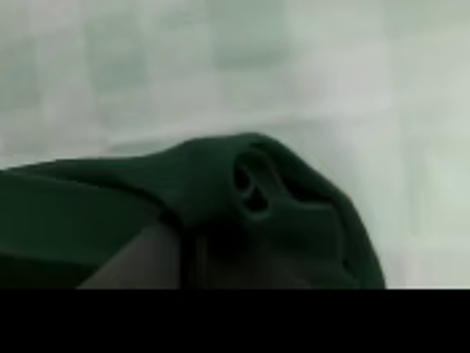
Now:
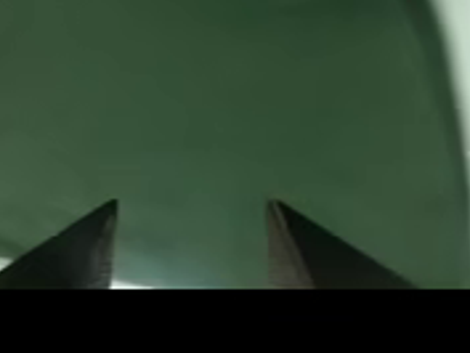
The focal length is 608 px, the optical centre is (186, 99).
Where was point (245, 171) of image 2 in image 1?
out of view
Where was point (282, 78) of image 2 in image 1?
out of view
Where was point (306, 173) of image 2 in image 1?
out of view
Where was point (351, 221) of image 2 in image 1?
out of view
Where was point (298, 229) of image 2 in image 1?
on the gripper
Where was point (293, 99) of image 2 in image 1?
out of view
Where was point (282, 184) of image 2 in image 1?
out of view
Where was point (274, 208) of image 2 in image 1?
on the gripper
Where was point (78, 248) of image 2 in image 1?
on the gripper
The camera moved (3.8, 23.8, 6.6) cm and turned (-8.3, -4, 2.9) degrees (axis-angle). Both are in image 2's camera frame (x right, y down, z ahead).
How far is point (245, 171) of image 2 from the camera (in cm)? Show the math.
In image 1: out of view, so can't triangulate
Estimated depth ≈ 29.3 cm
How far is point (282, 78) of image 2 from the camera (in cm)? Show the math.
In image 1: out of view, so can't triangulate
Estimated depth ≈ 26.7 cm
